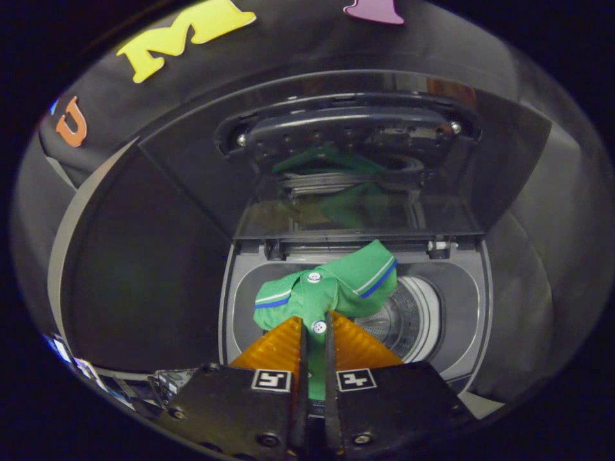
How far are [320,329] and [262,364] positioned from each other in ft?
0.18

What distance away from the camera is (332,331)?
0.368ft

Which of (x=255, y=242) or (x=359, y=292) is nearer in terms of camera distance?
(x=359, y=292)

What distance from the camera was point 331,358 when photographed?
3.31 inches

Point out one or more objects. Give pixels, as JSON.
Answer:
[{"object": "grey top-loading washing machine", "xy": [476, 307]}, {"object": "dark tinted glass lid", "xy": [364, 147]}]

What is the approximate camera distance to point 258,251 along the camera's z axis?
13.15 inches

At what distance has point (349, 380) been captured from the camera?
2.31 inches

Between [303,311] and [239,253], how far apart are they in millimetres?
234

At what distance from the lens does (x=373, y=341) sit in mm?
98

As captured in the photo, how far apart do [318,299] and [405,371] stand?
3.57 inches

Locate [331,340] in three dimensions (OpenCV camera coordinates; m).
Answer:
(0.013, 0.071, 0.102)

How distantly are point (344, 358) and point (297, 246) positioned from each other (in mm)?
240

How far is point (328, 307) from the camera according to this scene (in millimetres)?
141

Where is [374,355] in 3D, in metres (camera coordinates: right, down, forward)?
(0.033, 0.072, 0.084)

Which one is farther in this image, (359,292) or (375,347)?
(359,292)

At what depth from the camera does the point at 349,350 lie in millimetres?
91

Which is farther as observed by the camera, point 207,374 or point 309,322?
point 309,322

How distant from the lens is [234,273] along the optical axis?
0.33m
